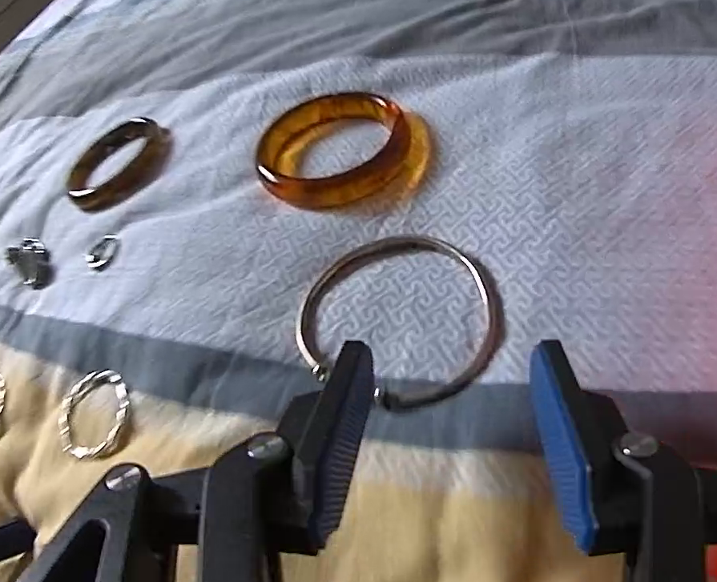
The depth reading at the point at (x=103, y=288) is 22.1cm.
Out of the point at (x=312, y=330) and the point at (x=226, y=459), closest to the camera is the point at (x=226, y=459).
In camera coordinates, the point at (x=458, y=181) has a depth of 19.7cm.
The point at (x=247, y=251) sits 20.6cm from the camera.
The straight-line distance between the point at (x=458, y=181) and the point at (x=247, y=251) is 9.3cm.
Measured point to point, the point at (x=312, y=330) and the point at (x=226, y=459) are 9.7cm apart.
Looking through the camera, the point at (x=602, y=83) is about 20.4cm away.
